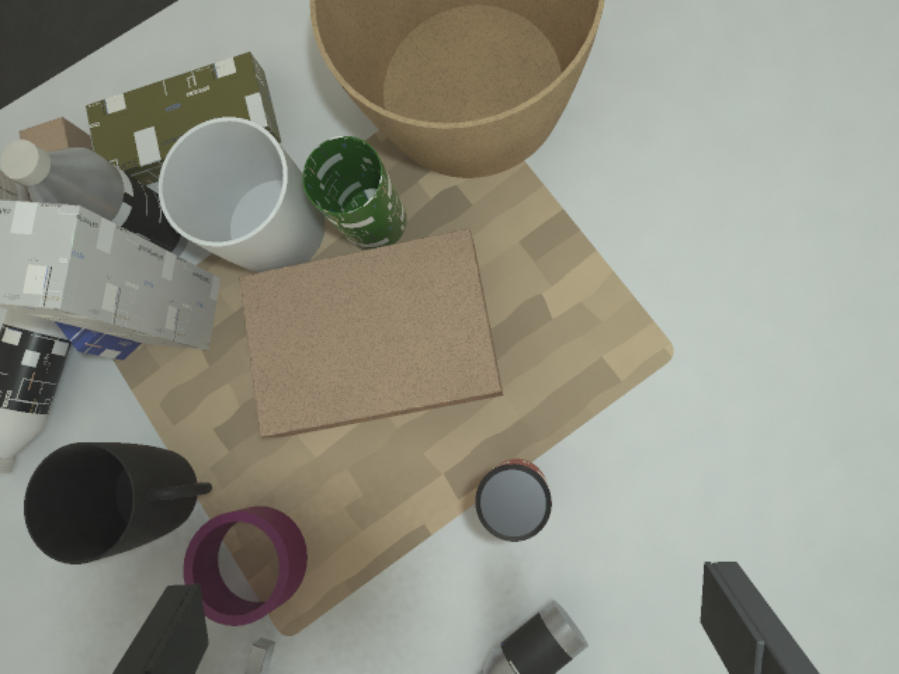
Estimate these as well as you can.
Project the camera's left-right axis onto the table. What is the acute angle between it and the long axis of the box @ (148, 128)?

roughly 15°

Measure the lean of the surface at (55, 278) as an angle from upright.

roughly 90°

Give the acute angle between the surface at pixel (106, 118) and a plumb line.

roughly 90°

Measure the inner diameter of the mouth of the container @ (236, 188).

roughly 10 centimeters

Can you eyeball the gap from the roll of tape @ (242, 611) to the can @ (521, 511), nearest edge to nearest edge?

roughly 17 centimeters

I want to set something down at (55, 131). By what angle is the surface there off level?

roughly 0°

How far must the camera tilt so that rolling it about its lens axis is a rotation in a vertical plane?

roughly 79°

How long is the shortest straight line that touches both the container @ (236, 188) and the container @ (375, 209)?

roughly 1 centimeter

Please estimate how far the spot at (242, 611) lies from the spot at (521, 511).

roughly 28 centimeters

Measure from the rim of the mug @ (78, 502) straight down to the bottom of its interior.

roughly 11 centimeters

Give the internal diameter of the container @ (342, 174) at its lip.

roughly 6 centimeters

